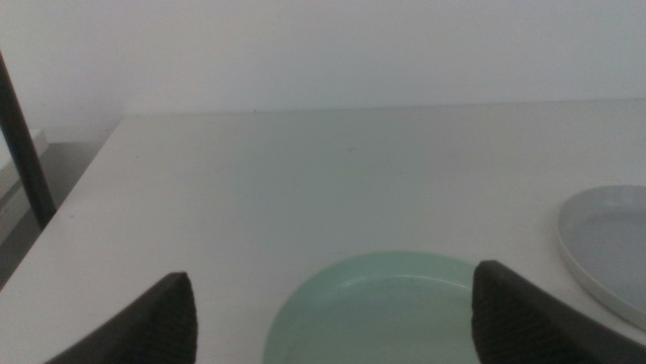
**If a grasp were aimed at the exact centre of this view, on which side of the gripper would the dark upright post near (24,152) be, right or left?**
left

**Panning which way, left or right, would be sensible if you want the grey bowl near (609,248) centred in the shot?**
right

